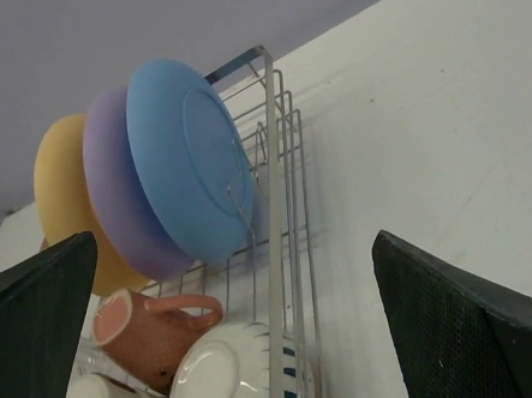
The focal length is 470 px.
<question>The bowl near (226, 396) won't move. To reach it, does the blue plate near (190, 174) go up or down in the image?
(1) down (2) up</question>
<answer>1</answer>
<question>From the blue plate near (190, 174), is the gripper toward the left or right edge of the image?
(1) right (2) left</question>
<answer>1</answer>
